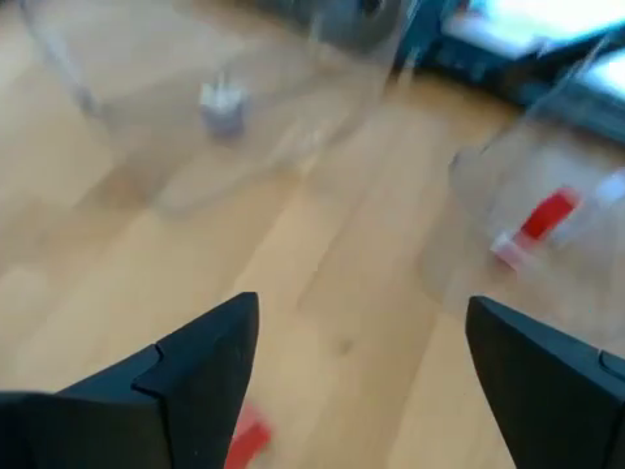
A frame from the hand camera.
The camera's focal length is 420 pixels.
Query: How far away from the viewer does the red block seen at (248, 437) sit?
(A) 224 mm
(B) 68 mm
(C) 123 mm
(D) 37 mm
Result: (A)
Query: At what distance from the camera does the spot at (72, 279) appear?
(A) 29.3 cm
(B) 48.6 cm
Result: (A)
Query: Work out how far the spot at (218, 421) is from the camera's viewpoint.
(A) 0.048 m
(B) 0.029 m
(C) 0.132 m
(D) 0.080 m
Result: (D)
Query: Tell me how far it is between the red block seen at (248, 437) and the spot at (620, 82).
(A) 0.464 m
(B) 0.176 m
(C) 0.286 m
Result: (A)
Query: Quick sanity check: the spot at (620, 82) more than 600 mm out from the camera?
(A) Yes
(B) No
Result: (B)
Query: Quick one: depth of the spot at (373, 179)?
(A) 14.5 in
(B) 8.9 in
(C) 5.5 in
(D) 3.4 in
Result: (A)
